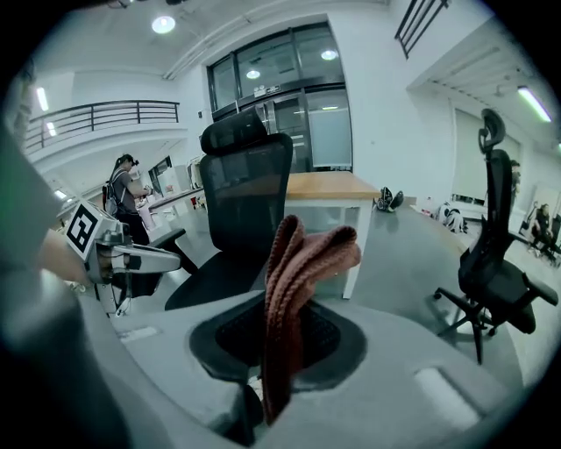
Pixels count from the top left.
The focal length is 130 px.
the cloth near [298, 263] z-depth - 7.6 centimetres
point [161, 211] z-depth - 111.5 centimetres
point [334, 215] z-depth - 203.3 centimetres
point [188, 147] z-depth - 324.2 centimetres
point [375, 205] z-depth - 209.5 centimetres
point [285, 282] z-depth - 7.3 centimetres
